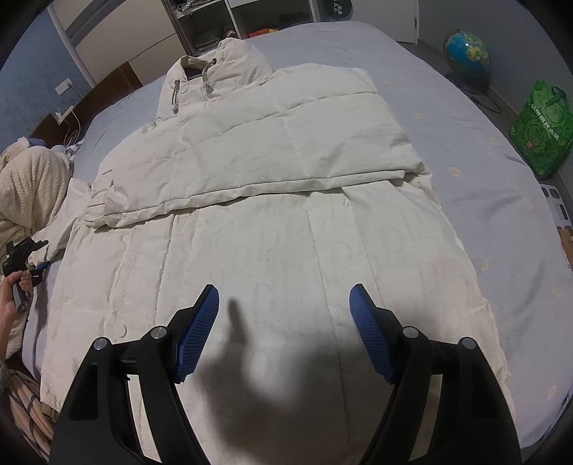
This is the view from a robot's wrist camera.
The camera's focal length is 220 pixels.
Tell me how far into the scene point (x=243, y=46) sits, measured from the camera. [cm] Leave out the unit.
32
